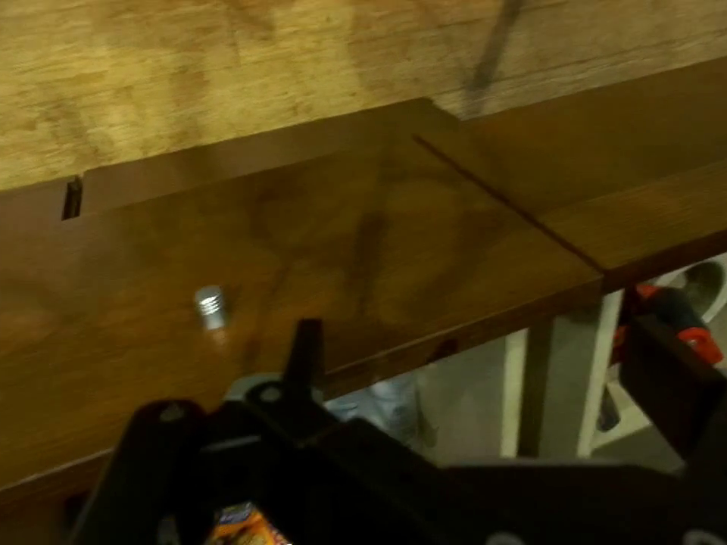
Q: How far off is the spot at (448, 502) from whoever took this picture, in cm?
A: 7.7 cm
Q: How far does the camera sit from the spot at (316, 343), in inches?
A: 5.6 in
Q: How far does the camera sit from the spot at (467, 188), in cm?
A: 35.2 cm
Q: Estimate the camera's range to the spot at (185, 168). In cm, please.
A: 105.4 cm
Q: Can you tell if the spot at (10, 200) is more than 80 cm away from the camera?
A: yep
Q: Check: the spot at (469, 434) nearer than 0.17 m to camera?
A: nope
